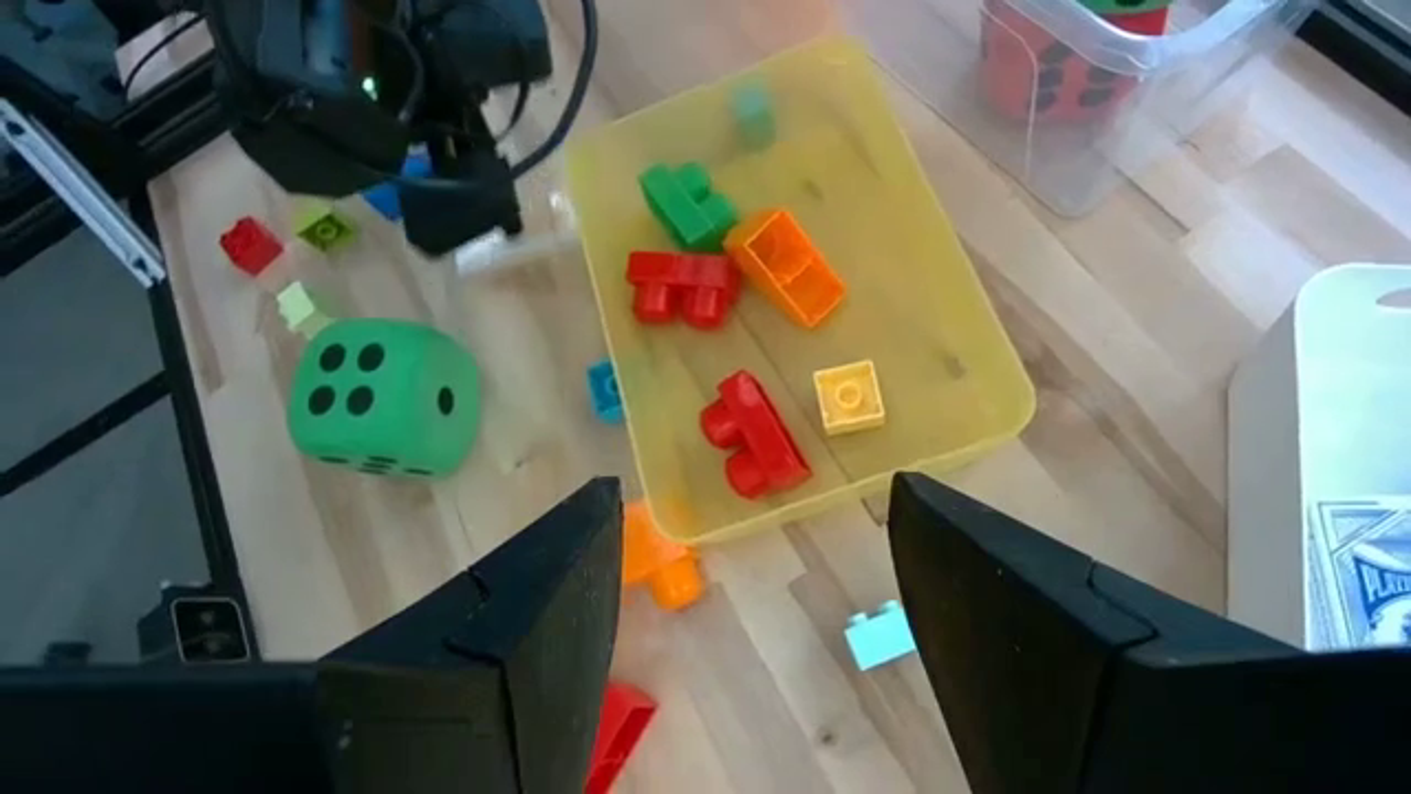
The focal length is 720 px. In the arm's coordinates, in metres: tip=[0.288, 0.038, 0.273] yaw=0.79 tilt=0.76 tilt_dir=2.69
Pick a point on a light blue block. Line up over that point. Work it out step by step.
Light blue block: at (878, 636)
Going straight down, the gripper lands at: (888, 616)
Gap right in the image ~ -0.003 m
Gap up in the image ~ -0.010 m
Image right, in the arm's axes = (cos(yaw), sin(yaw)) = (cos(0.79), sin(0.79)) = (0.704, 0.710)
Image up, in the arm's axes = (-sin(yaw), cos(yaw)) = (-0.710, 0.704)
Move = gap right * image right + gap up * image up = -0.003 * (0.704, 0.710) + (-0.010) * (-0.710, 0.704) = (0.005, -0.009) m
New position = tip + move = (0.288, 0.038) + (0.005, -0.009) = (0.293, 0.029) m
Length of the move = sqrt(0.005**2 + (-0.009)**2) = 0.010 m
Already lined up (within 0.02 m)? 0.010 < 0.02, so yes
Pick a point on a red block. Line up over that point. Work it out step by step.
Red block: at (766, 466)
Going straight down, the gripper lands at: (888, 616)
Gap right in the image ~ -0.053 m
Gap up in the image ~ 0.074 m
Image right, in the arm's axes = (cos(yaw), sin(yaw)) = (cos(0.79), sin(0.79)) = (0.704, 0.710)
Image up, in the arm's axes = (-sin(yaw), cos(yaw)) = (-0.710, 0.704)
Move = gap right * image right + gap up * image up = -0.053 * (0.704, 0.710) + 0.074 * (-0.710, 0.704) = (-0.090, 0.014) m
New position = tip + move = (0.288, 0.038) + (-0.090, 0.014) = (0.198, 0.052) m
Length of the move = sqrt((-0.090)**2 + 0.014**2) = 0.091 m
Already lined up (within 0.02 m)? 0.091 >= 0.02, so no
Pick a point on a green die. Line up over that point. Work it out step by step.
Green die: at (384, 395)
Going straight down, the gripper lands at: (888, 616)
Gap right in the image ~ -0.248 m
Gap up in the image ~ 0.112 m
Image right, in the arm's axes = (cos(yaw), sin(yaw)) = (cos(0.79), sin(0.79)) = (0.704, 0.710)
Image up, in the arm's axes = (-sin(yaw), cos(yaw)) = (-0.710, 0.704)
Move = gap right * image right + gap up * image up = -0.248 * (0.704, 0.710) + 0.112 * (-0.710, 0.704) = (-0.254, -0.097) m
New position = tip + move = (0.288, 0.038) + (-0.254, -0.097) = (0.034, -0.059) m
Length of the move = sqrt((-0.254)**2 + (-0.097)**2) = 0.272 m
Already lined up (within 0.02 m)? 0.272 >= 0.02, so no
